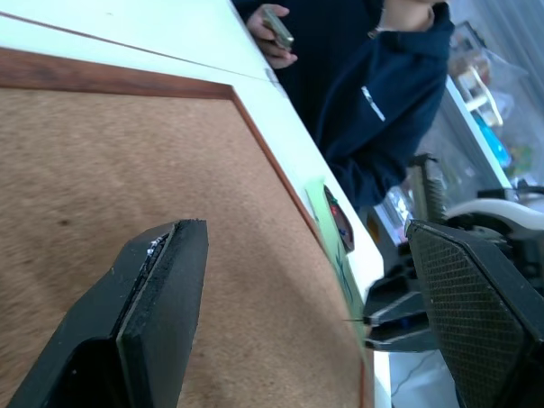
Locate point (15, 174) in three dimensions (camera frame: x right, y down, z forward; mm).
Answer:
(-87, -10, 118)

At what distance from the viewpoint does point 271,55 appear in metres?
0.692

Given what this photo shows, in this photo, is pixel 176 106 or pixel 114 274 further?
pixel 176 106

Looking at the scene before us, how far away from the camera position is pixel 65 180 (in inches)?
5.30

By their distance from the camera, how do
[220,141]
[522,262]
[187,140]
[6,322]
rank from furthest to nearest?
[220,141]
[187,140]
[522,262]
[6,322]

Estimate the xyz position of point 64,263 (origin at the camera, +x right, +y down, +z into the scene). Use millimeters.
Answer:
(-70, 20, 118)

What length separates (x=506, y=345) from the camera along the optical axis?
0.061 metres

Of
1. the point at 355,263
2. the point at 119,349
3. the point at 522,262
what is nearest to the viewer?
the point at 119,349

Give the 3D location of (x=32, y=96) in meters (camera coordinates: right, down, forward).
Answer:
(-0.097, -0.044, 0.141)

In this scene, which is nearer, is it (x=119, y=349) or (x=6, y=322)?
(x=119, y=349)

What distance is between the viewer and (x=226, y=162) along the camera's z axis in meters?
0.274

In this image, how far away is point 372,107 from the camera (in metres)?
0.799

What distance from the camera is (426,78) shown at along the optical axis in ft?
2.640

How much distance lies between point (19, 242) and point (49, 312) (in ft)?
0.078

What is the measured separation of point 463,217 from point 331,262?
214 mm

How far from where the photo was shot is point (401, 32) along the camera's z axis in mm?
742

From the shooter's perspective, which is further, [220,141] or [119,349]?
[220,141]

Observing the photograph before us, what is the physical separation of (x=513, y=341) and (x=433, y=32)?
86.3cm

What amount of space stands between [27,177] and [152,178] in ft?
0.219

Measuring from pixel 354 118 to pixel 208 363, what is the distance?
73.6cm

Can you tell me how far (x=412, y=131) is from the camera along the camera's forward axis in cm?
85.1

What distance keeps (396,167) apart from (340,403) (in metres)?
0.728

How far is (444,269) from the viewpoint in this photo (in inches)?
3.34
